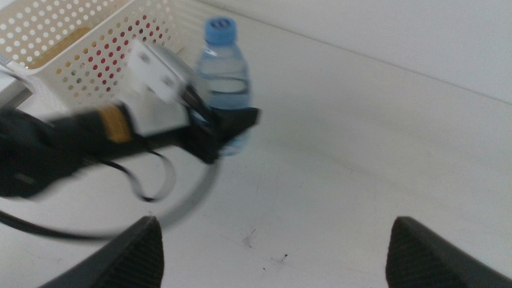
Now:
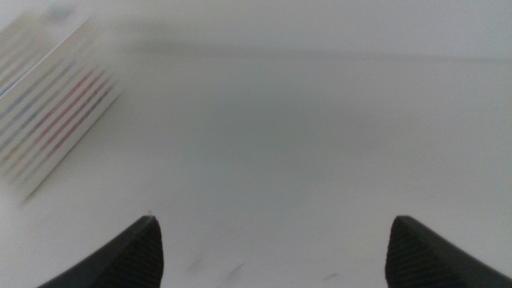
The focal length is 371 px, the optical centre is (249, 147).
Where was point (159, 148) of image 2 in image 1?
hidden
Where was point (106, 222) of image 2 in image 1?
[161, 178]
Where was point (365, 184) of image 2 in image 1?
[411, 211]
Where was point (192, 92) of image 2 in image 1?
[258, 66]
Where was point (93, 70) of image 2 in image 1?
[169, 21]
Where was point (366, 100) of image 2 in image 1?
[430, 125]
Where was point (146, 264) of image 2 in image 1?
on the gripper
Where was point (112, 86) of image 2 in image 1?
[180, 39]
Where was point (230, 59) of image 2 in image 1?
[302, 40]
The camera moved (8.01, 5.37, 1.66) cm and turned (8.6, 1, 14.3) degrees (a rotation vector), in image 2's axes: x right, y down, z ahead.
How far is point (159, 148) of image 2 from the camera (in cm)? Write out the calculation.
In image 1: hidden, so can't triangulate
Depth ≈ 57.1 cm
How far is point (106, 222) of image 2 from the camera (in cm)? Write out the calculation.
In image 1: (161, 178)
Lens distortion: small
With the camera's turn undone = (161, 178) rotated by (-8.6, -1, -14.3) degrees = (169, 257)
Parallax in x = 169 - 106 = 63 px
Pixels from centre = 169 - 249 = -80 px
Depth = (focal length · move right - pixels from centre · move ahead) / parallax = (371 · 8.01 - (-80) · 1.66) / 63 = (2971.71 - (-132.8)) / 63 = 3104.51 / 63 = 49.3 cm
